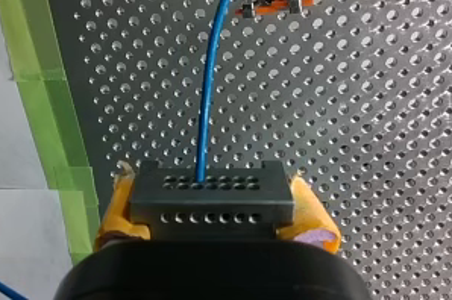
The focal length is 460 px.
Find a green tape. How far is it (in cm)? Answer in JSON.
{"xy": [43, 88], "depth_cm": 44.2}
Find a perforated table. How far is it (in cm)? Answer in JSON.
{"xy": [411, 125], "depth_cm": 42.1}
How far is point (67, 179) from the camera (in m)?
0.478
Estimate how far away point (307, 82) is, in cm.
41.6
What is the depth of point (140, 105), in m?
0.438
